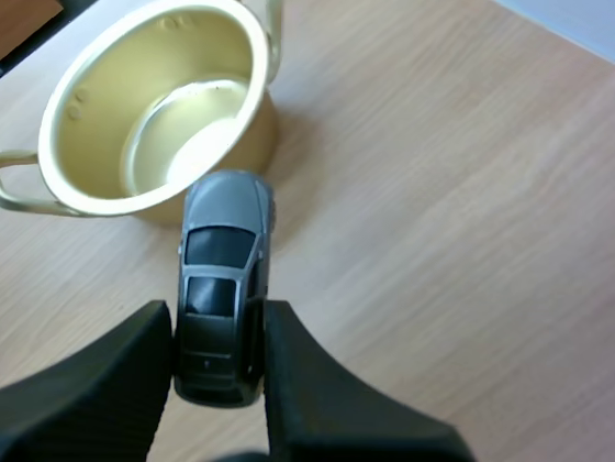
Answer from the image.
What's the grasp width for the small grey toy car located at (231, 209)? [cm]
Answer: 2.4 centimeters
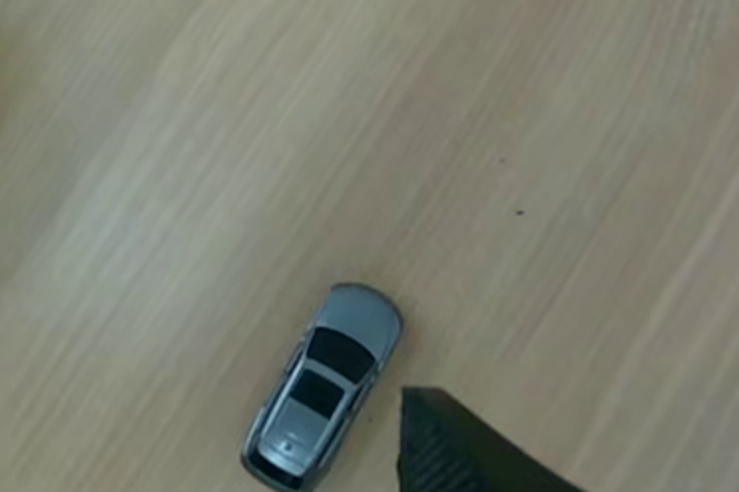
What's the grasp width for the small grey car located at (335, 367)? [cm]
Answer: 2.3 centimeters
